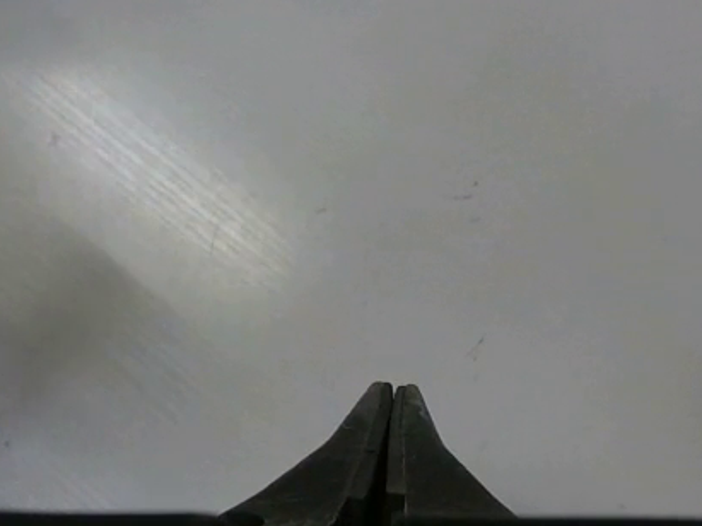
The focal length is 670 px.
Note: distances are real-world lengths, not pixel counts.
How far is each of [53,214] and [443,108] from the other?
8.87 inches

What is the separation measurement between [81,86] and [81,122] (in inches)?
0.82

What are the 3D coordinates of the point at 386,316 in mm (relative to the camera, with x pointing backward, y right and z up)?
(-375, 21, -30)

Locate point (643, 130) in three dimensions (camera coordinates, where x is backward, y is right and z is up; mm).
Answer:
(-387, 173, 79)

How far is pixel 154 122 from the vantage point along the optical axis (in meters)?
0.395

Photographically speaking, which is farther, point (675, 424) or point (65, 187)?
point (65, 187)

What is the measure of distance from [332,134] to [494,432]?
0.192 m

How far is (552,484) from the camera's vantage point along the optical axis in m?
0.358

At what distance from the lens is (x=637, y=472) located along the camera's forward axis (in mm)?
358

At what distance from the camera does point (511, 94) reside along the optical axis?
0.393m

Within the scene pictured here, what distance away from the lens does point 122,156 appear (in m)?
0.392

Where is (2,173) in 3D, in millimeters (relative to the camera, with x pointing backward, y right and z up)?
(-392, -191, 48)

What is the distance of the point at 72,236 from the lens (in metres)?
0.386

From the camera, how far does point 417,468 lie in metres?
0.092

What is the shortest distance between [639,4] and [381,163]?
7.33 inches

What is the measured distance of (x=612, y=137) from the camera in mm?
387

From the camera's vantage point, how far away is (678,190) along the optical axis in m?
0.381

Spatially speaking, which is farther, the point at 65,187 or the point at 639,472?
the point at 65,187

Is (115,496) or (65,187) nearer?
(115,496)

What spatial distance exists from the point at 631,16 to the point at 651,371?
213 mm

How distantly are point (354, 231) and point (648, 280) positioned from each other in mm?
172
